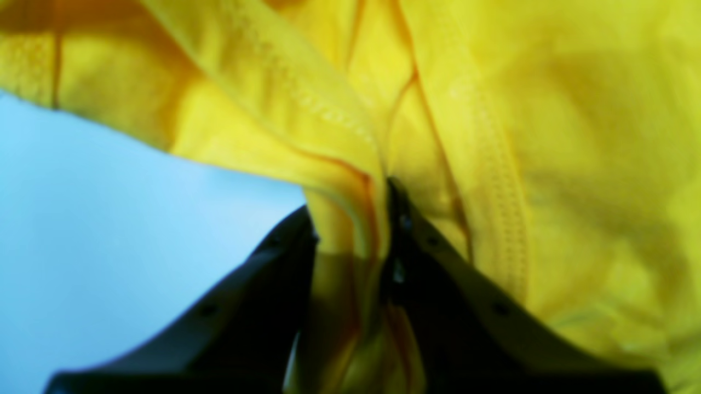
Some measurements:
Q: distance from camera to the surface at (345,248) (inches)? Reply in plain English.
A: Maybe 3.7 inches.
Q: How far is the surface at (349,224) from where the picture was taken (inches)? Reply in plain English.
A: It's 3.7 inches away.
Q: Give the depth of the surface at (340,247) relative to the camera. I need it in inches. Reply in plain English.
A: Looks like 3.7 inches.
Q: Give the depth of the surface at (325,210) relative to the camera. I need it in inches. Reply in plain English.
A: I'd say 3.6 inches.
